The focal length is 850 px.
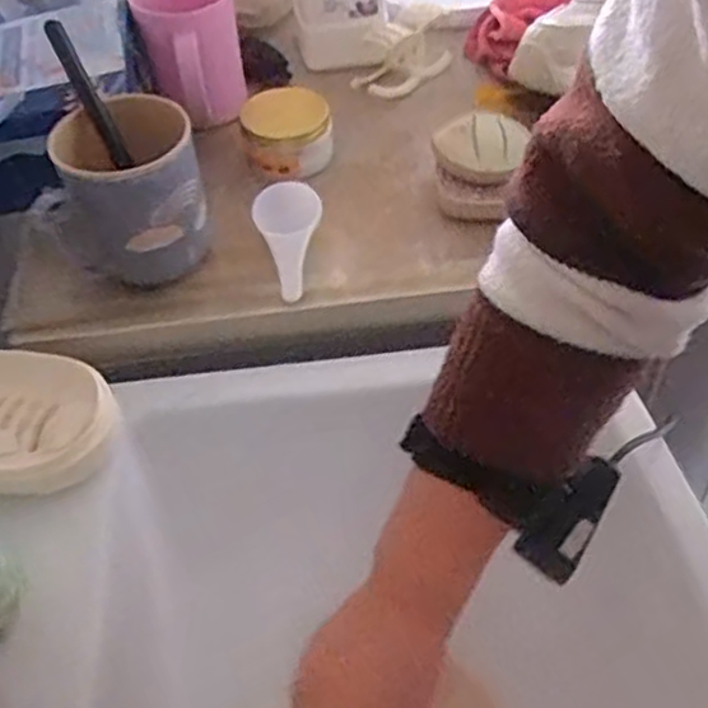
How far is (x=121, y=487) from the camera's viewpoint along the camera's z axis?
1.708 ft

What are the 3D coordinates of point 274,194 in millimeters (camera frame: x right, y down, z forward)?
(-56, -113, 602)

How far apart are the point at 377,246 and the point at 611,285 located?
0.26 metres

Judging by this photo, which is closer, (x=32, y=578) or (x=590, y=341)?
(x=590, y=341)

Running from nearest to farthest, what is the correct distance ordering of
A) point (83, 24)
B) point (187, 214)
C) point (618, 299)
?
point (618, 299) < point (187, 214) < point (83, 24)

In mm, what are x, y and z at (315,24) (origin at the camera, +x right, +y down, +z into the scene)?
(-32, -281, 726)

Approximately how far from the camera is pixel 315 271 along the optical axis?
1.905 feet

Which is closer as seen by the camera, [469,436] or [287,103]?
[469,436]

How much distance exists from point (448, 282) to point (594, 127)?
233 millimetres

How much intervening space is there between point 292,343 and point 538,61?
0.946 ft

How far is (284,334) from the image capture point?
1.902 feet

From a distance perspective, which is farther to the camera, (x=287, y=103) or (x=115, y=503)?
(x=287, y=103)

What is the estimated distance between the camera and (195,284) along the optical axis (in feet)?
1.92

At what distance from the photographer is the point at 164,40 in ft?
2.09

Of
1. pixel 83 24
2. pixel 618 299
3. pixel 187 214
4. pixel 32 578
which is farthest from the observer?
pixel 83 24

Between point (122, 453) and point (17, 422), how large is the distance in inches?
2.56

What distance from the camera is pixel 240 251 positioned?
0.61 metres

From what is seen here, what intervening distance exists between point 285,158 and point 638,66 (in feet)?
1.22

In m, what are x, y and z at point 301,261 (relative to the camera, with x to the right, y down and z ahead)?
(-0.035, -0.063, 0.580)

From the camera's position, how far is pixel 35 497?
0.50m

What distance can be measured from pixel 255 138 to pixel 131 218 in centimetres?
12.7

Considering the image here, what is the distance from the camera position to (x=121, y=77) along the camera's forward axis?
23.74 inches

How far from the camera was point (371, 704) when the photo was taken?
43.6 centimetres
